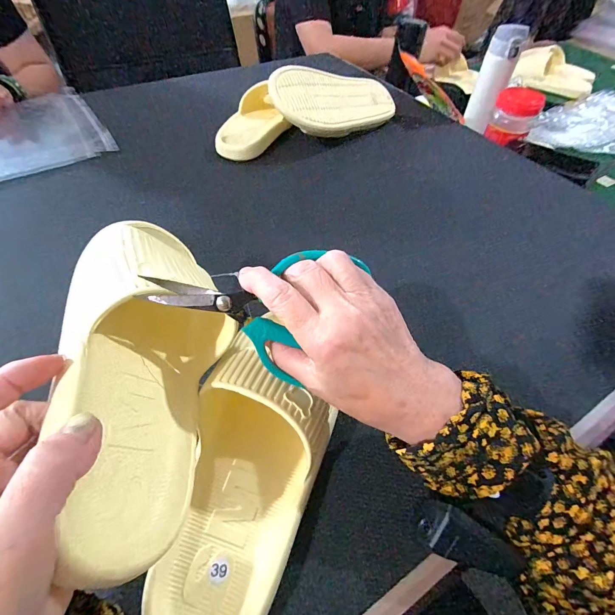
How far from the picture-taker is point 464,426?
20.6cm

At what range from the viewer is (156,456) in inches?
7.96

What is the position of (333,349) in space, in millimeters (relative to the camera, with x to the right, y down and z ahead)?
(15, 24, 192)

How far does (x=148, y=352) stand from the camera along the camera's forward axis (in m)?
0.24

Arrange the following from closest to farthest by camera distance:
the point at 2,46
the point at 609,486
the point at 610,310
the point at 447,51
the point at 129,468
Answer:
1. the point at 129,468
2. the point at 609,486
3. the point at 610,310
4. the point at 2,46
5. the point at 447,51

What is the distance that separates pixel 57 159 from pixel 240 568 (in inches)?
24.28

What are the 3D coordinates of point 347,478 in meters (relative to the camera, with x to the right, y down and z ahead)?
(0.031, 0.135, 0.267)

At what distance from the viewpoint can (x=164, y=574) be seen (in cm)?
21.3

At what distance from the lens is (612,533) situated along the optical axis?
0.690ft

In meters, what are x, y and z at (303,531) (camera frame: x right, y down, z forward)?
(-0.003, 0.164, 0.247)

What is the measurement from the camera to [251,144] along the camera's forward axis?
21.89 inches

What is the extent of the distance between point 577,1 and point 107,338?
7.218 feet

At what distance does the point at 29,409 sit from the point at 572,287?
600mm

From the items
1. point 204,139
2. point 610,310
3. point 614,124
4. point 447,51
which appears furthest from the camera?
point 447,51

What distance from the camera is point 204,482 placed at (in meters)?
0.25

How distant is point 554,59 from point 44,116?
1432 millimetres

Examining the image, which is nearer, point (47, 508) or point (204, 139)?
point (47, 508)

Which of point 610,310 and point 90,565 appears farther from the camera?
point 610,310

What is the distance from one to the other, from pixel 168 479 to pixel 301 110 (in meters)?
0.54

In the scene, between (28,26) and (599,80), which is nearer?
(28,26)

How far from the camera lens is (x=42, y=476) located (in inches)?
5.34

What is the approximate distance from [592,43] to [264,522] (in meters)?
2.19

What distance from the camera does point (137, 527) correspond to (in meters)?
0.18
